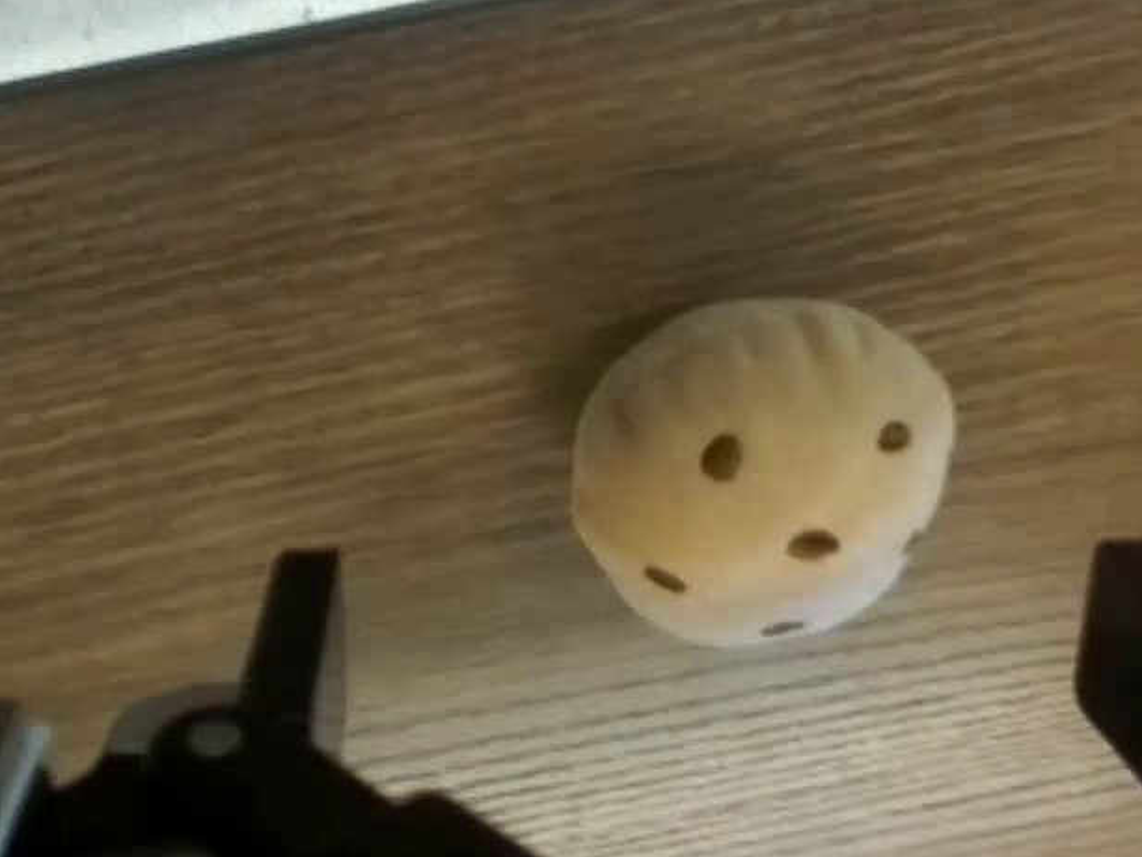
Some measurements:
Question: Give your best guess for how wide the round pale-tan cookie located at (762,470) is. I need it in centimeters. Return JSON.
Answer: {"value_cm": 4.9}

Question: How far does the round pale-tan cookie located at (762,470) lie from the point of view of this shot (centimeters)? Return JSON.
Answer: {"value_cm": 17.0}

